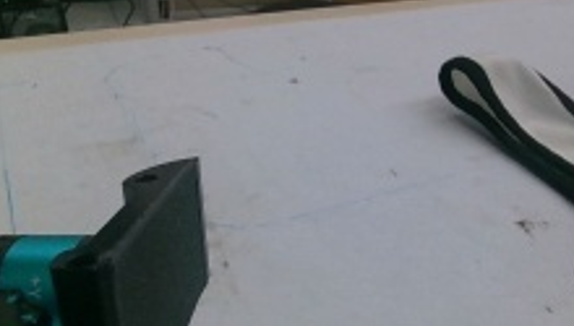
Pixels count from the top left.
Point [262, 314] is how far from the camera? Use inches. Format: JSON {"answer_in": 6.8}
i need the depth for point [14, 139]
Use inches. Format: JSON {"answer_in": 10.2}
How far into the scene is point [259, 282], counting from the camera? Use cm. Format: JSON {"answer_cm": 18.4}
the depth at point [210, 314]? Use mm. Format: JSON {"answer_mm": 172}
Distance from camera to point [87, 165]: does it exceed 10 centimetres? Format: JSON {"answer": true}
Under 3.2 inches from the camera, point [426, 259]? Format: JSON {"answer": false}
